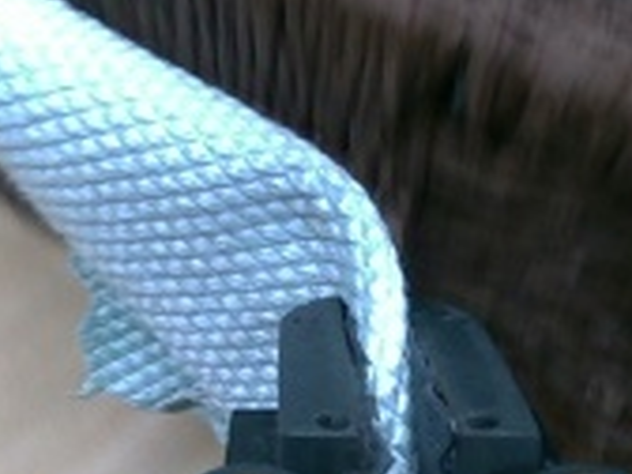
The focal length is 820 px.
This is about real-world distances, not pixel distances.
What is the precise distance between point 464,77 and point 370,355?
0.126ft

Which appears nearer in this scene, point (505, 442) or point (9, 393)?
point (505, 442)

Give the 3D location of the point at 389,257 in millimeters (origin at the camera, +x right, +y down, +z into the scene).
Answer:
(9, 3, 97)

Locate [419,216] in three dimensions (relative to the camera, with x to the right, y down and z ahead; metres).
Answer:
(0.013, -0.002, 0.106)

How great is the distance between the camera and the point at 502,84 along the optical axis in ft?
0.338

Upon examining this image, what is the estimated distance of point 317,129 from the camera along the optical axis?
0.109 m

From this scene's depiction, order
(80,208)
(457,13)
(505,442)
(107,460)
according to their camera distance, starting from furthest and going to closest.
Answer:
(107,460) → (80,208) → (457,13) → (505,442)

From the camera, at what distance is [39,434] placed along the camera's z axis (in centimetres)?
18.6

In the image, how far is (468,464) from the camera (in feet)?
0.249

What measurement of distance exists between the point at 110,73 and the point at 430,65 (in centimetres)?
4.4

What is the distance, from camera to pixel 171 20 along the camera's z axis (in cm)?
11.8

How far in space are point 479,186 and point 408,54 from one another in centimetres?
2.0

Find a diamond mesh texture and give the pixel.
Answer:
(189, 208)

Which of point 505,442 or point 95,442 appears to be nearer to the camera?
point 505,442

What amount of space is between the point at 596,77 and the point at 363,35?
3.1 cm

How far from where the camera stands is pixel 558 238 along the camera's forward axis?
0.367ft

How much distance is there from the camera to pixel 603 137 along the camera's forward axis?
3.89 inches

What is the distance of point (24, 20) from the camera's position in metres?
0.122
